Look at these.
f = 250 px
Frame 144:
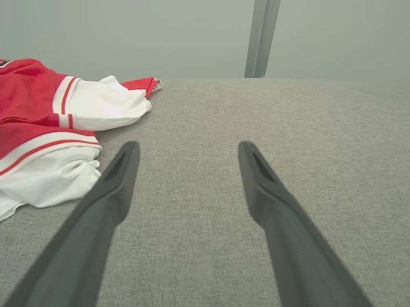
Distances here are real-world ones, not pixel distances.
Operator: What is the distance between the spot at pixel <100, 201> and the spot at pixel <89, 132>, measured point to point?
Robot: about 20.3 cm
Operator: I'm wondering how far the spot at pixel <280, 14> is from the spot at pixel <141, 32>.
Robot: about 38.9 cm
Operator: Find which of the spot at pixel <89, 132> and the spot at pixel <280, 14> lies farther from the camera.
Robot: the spot at pixel <280, 14>
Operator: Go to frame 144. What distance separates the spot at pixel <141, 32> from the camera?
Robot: about 65.7 cm
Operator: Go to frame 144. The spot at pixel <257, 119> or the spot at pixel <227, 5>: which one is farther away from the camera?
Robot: the spot at pixel <227, 5>
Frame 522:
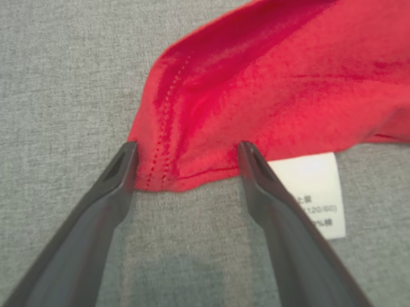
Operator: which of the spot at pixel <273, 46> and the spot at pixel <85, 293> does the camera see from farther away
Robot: the spot at pixel <273, 46>
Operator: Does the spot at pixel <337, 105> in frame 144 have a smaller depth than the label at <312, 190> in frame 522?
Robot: nope
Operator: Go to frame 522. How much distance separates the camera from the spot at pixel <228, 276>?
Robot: about 9.3 cm
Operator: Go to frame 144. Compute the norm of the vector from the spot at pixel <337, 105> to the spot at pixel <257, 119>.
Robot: about 13.2 cm
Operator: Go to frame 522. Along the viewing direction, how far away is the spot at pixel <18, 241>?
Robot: about 8.7 cm
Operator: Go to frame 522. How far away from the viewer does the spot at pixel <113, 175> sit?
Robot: about 8.2 cm
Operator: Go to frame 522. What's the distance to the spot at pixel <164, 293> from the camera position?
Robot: about 8.9 cm
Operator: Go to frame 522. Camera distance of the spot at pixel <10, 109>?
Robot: about 10.1 cm
